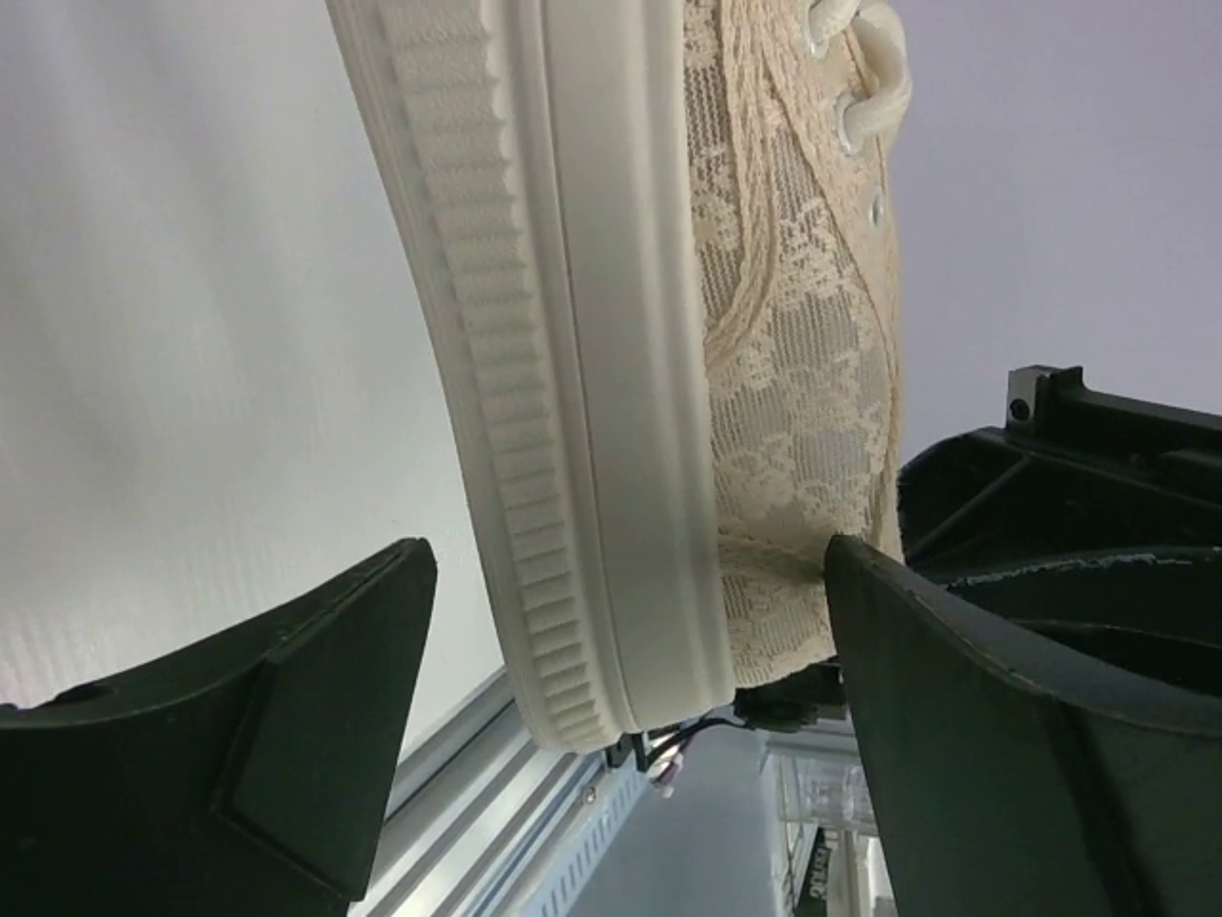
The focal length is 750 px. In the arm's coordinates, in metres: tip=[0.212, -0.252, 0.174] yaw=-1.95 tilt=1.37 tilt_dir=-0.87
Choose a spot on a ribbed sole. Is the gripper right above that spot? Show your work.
Ribbed sole: pixel (558, 291)
Spot straight below the gripper: (126, 565)
Error right in the picture: about -0.049 m (measured parallel to the ground, though from here the point appears right of the landing spot)
Error up in the picture: about 0.036 m
Picture right, in the arm's axes = (cos(yaw), sin(yaw)) = (cos(-1.95), sin(-1.95)) = (-0.370, -0.929)
Picture up, in the arm's axes = (-sin(yaw), cos(yaw)) = (0.929, -0.370)
Move = error right * picture right + error up * picture up = -0.049 * (-0.370, -0.929) + 0.036 * (0.929, -0.370) = (0.052, 0.032) m
Target = tip + move = (0.212, -0.252) + (0.052, 0.032) = (0.264, -0.220) m
Length of the move = sqrt(0.052^2 + 0.032^2) = 0.061 m
Lined up (within 0.02 m)? 0.061 >= 0.02, so no
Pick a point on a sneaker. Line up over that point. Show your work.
Sneaker: pixel (638, 186)
Spot straight below the gripper: (126, 565)
Error right in the picture: about -0.051 m (measured parallel to the ground, though from here the point appears right of the landing spot)
Error up in the picture: about 0.047 m
Picture right, in the arm's axes = (cos(yaw), sin(yaw)) = (cos(-1.95), sin(-1.95)) = (-0.370, -0.929)
Picture up, in the arm's axes = (-sin(yaw), cos(yaw)) = (0.929, -0.370)
Move = error right * picture right + error up * picture up = -0.051 * (-0.370, -0.929) + 0.047 * (0.929, -0.370) = (0.063, 0.030) m
Target = tip + move = (0.212, -0.252) + (0.063, 0.030) = (0.275, -0.222) m
Length of the move = sqrt(0.063^2 + 0.030^2) = 0.070 m
Lined up already (within 0.02 m)? 0.070 >= 0.02, so no
